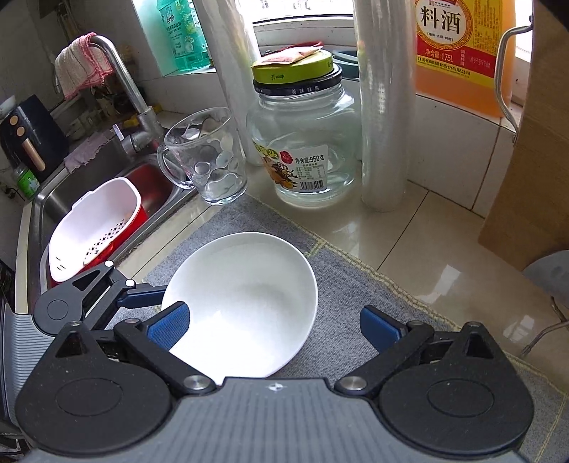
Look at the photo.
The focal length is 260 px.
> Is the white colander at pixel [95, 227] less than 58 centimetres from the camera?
Yes
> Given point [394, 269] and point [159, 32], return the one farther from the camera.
Point [159, 32]
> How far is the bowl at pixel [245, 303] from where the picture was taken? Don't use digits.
Twenty-two centimetres
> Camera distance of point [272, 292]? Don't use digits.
Twenty-one centimetres
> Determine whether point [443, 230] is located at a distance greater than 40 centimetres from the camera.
No
